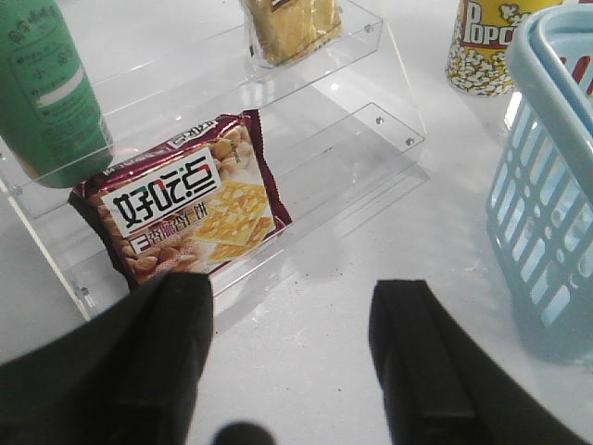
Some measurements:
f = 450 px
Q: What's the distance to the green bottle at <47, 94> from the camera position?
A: About 27.2 cm.
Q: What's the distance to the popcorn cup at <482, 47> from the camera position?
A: About 50.6 cm.
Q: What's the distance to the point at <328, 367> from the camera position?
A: About 34.4 cm.
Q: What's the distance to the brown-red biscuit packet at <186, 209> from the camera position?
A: About 32.8 cm.
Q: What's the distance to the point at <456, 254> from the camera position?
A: About 41.0 cm.
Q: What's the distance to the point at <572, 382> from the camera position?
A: About 33.8 cm.
